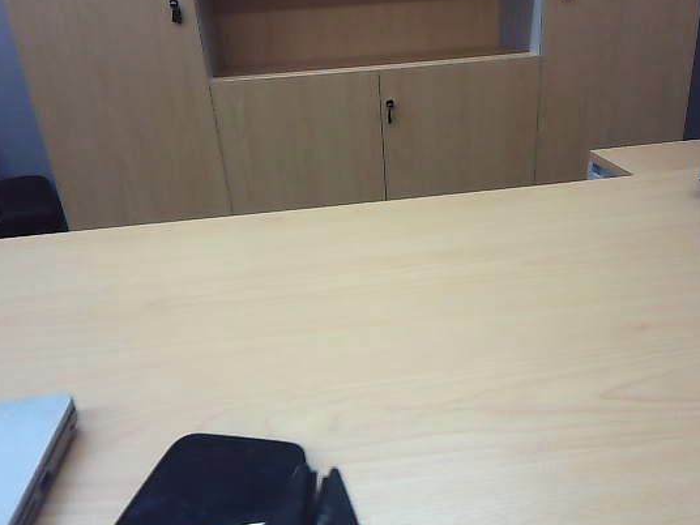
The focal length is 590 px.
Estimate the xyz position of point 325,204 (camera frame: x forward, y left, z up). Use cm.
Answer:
(197.1, 8.0, 19.3)

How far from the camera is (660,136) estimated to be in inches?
77.69

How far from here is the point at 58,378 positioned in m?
0.44

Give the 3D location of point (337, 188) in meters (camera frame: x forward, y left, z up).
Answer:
(1.952, 0.040, 0.243)

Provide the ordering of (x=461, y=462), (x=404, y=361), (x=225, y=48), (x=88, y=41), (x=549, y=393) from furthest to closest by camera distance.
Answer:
(x=225, y=48)
(x=88, y=41)
(x=404, y=361)
(x=549, y=393)
(x=461, y=462)

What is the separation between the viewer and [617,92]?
74.80 inches

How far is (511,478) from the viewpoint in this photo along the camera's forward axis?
1.030 feet

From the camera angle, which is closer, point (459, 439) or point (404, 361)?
point (459, 439)

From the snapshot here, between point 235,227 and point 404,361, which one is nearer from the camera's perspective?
point 404,361

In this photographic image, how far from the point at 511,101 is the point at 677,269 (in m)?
1.48

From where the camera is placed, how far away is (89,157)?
6.059 ft

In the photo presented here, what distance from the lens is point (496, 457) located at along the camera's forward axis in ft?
1.08

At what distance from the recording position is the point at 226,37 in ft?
7.06

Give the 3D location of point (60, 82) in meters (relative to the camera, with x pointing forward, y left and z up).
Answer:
(1.754, 0.829, 0.516)

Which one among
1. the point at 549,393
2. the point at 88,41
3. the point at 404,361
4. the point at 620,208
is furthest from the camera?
the point at 88,41

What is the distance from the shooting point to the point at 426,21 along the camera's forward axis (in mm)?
2187

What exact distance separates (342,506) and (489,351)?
352 mm

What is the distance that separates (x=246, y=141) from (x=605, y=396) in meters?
1.64

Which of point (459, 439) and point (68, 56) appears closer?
point (459, 439)

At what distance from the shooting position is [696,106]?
226.8 cm

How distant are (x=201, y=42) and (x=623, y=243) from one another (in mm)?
1497

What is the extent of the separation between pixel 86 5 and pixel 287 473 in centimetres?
173.2

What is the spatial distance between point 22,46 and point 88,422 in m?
1.67
